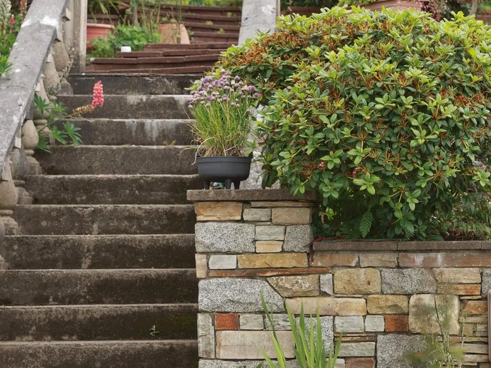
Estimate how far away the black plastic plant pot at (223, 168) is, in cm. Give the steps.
Opposite edges: (196, 165), (250, 165)
True span ≈ 28.3 cm
Span in pixels = 250 - 196 = 54 px
Focal length ≈ 1220 px
Depth = focal length * true span / span in pixels = 1220 * 28.3 / 54 = 639.4 cm
